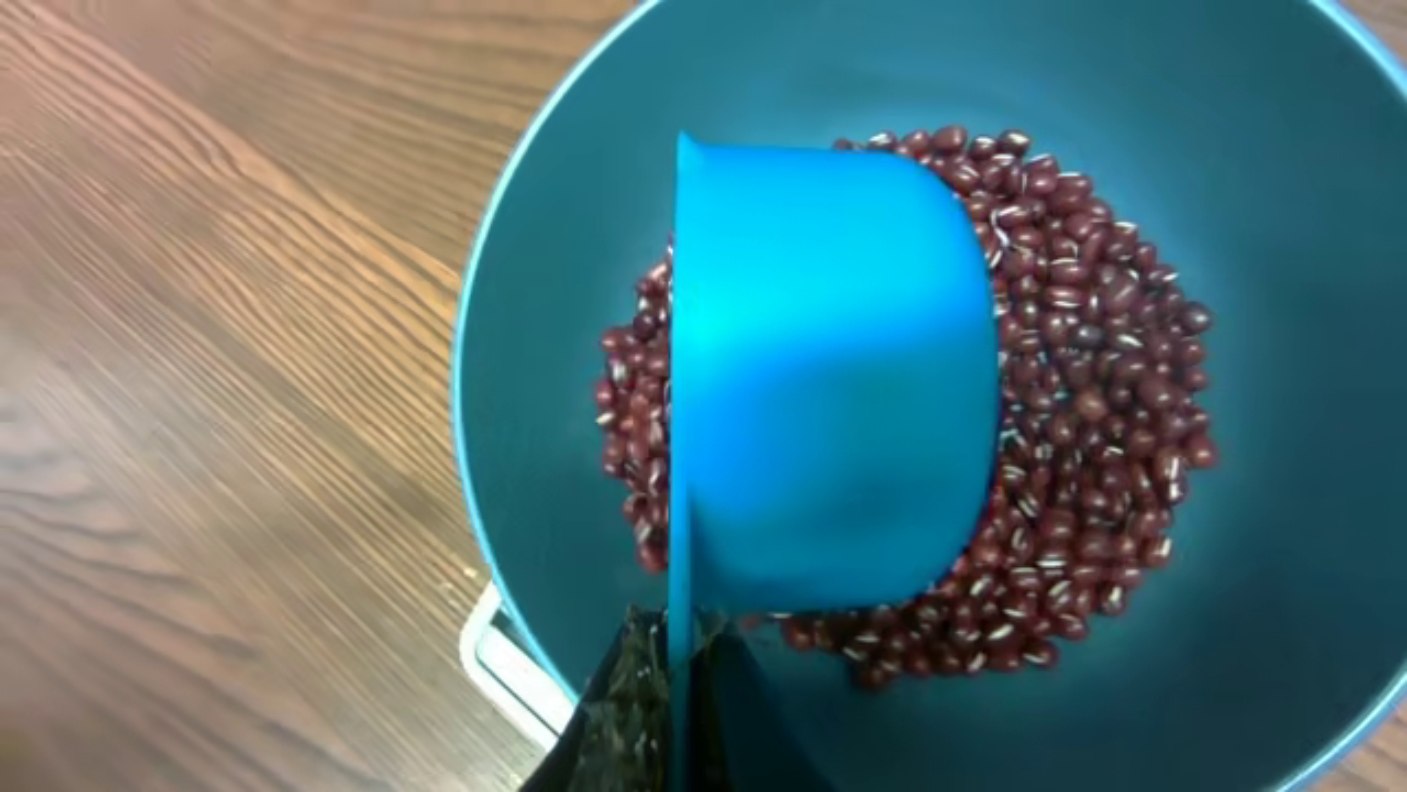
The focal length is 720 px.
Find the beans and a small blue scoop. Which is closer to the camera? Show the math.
Beans: at (1078, 485), depth ≈ 15.5 cm
Small blue scoop: at (825, 377), depth ≈ 9.5 cm
Depths: 9.5 < 15.5
Closer to the camera: small blue scoop
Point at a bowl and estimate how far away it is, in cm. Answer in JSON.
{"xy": [495, 419], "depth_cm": 14.9}
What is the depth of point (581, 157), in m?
0.155
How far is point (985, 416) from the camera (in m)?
0.101
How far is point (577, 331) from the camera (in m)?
0.174
